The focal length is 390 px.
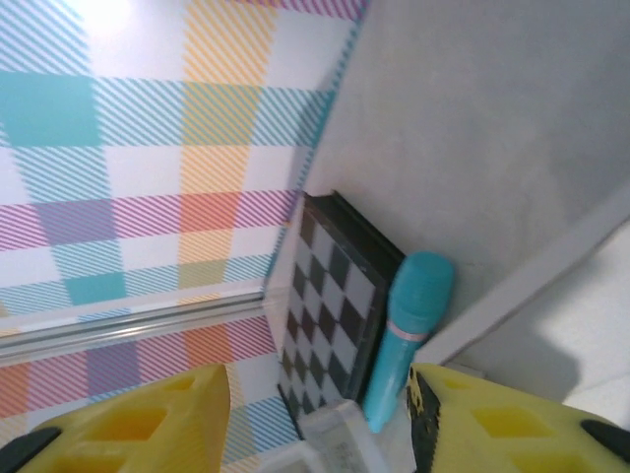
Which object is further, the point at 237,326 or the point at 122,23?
the point at 237,326

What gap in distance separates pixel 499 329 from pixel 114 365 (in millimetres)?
719

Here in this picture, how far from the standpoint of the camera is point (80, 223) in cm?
52.3

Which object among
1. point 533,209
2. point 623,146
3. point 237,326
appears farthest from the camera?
point 237,326

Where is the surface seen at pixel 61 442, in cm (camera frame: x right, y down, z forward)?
(-3.9, 3.2, 6.0)

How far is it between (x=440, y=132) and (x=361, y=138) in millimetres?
116

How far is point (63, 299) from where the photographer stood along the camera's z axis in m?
0.641

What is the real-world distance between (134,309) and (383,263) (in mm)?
576

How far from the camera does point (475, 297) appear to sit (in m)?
0.295

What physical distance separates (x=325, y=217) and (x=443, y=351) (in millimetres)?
238

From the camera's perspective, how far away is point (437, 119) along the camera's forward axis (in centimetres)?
31.2

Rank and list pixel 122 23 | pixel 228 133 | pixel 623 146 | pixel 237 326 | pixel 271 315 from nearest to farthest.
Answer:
pixel 623 146, pixel 122 23, pixel 228 133, pixel 271 315, pixel 237 326

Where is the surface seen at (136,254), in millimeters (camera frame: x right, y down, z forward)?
(-278, 27, 615)

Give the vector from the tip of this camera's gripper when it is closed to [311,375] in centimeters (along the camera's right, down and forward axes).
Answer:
(0.0, 14.4, 41.0)

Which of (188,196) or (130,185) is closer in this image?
(130,185)

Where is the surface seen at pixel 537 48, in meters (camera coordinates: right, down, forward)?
(0.138, -0.114, 0.232)

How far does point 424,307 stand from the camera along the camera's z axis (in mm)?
299

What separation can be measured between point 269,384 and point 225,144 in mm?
497

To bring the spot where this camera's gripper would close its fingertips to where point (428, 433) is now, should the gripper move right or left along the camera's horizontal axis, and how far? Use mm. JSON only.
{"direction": "right", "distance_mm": 22}

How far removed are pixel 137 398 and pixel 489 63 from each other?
0.287m

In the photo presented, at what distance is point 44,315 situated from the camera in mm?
661

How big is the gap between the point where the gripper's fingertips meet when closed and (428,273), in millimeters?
218

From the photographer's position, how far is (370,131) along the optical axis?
0.396m

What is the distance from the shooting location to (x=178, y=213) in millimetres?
572

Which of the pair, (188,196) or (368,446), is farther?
(188,196)

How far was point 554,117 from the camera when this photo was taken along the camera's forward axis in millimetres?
227

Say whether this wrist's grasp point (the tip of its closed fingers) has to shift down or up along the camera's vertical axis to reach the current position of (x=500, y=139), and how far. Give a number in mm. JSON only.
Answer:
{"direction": "up", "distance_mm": 102}
